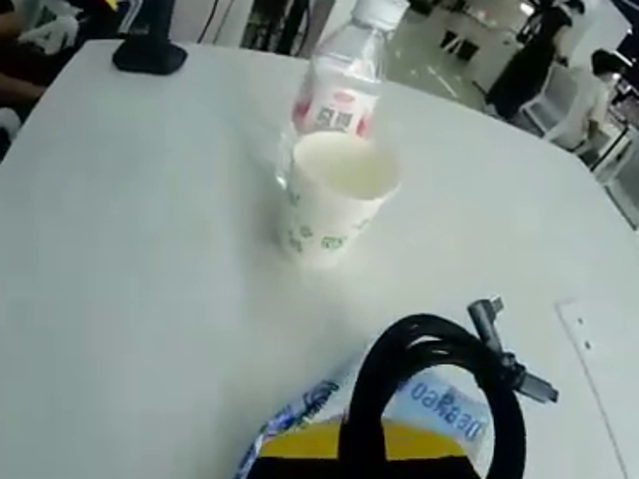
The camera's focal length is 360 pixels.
1. With the gripper fingers opening to 100 mm, is the paper cup too wide to fit between them?
no
2. Assuming the paper cup stays put, should the bottle be carried down or up in the picture to reach it?
down
